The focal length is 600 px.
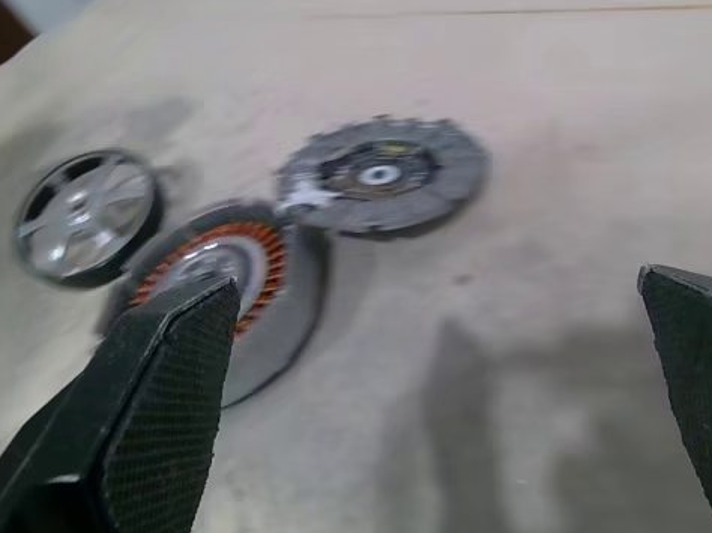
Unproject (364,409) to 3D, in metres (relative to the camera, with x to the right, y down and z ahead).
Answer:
(0.003, 0.045, 0.192)

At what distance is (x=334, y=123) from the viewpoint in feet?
0.997

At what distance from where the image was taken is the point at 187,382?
0.081 meters

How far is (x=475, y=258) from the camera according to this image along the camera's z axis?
8.31 inches

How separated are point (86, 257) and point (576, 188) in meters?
0.243

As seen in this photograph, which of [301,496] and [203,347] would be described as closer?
[203,347]

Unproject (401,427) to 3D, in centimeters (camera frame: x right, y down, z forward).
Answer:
(1.4, 4.9, 18.3)

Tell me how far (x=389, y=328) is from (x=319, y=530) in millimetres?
68

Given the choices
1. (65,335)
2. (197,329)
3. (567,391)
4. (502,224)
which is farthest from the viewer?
(65,335)

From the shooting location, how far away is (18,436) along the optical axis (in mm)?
66

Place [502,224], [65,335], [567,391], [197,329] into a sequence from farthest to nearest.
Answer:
[65,335], [502,224], [567,391], [197,329]

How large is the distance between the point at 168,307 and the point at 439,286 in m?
0.138

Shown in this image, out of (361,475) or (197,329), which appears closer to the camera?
(197,329)

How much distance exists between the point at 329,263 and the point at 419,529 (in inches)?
4.27

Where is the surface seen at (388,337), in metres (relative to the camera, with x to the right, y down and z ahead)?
(0.011, 0.024, 0.206)

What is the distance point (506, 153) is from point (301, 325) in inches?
4.19

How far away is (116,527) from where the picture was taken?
0.063 metres

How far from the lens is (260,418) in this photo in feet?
0.681

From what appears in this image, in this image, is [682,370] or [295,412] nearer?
[682,370]

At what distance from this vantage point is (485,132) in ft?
0.821

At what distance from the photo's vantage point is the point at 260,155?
0.316 metres

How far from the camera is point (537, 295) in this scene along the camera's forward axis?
19.1 cm
